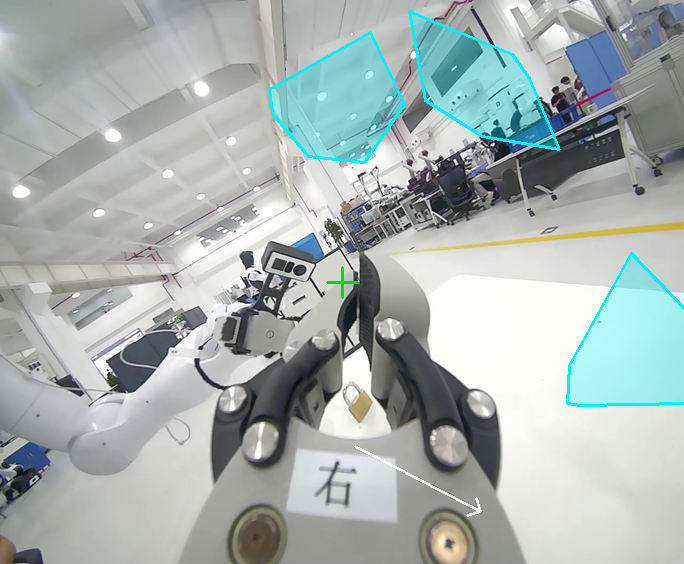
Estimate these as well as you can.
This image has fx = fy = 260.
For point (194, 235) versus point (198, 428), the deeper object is point (194, 235).
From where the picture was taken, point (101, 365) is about 4.97 metres away.
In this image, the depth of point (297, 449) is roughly 0.06 metres.
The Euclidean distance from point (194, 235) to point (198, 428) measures 4.81 metres.
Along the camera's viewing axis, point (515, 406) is 0.29 metres out.
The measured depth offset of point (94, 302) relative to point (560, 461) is 5.05 metres.
